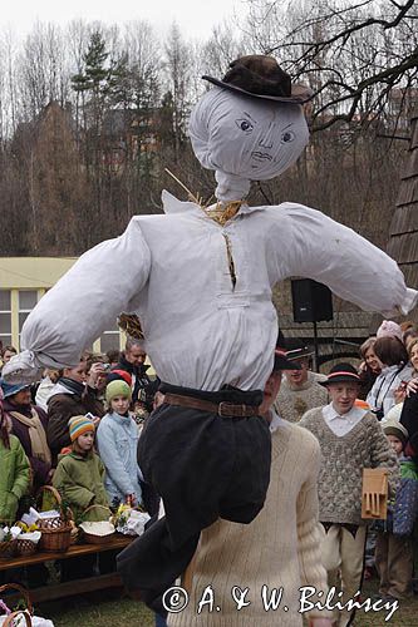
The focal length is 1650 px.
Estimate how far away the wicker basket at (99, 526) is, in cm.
1078.4
